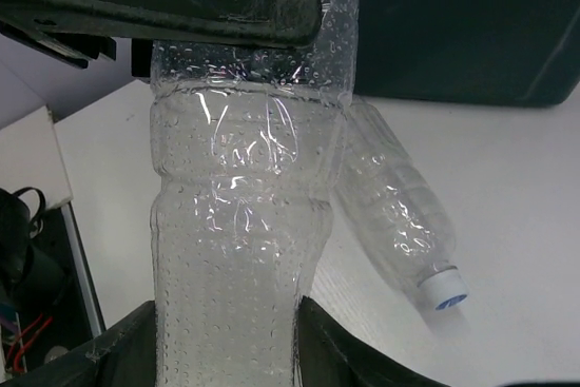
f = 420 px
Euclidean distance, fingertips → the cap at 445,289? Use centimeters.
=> 23.0 centimetres
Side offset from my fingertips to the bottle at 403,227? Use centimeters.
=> right: 13.0 centimetres
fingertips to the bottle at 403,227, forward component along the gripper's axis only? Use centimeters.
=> 14.4 centimetres
